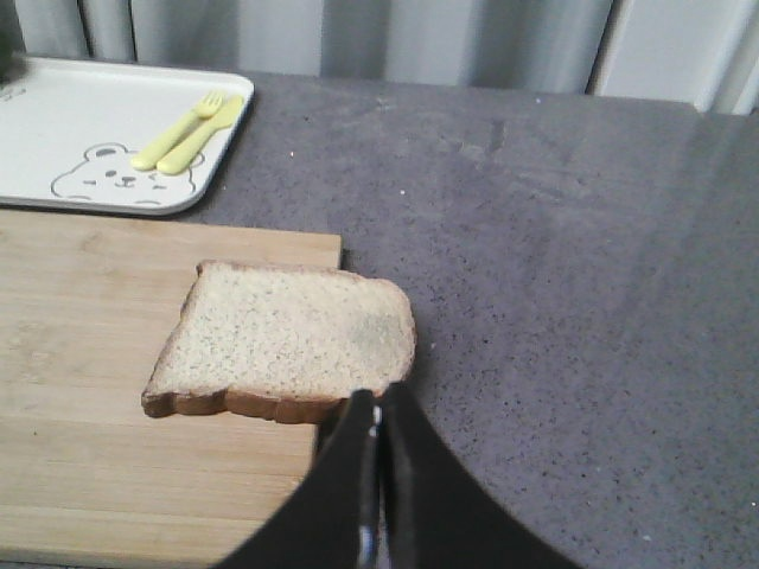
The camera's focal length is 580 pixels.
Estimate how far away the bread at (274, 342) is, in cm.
32.2
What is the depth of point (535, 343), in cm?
38.4
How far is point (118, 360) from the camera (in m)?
0.33
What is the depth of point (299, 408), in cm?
29.9
